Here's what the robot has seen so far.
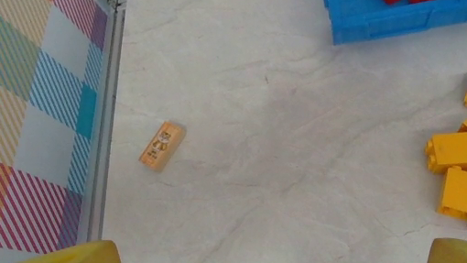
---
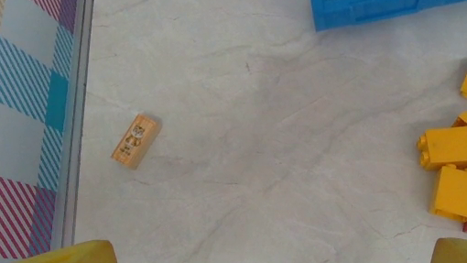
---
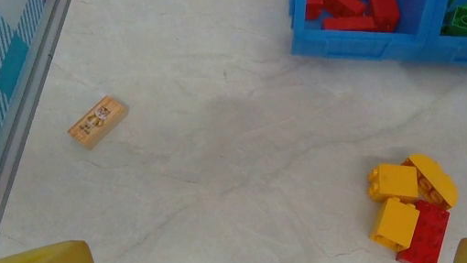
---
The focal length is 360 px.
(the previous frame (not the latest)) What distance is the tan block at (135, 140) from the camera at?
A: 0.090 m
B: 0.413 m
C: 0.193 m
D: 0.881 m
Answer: B
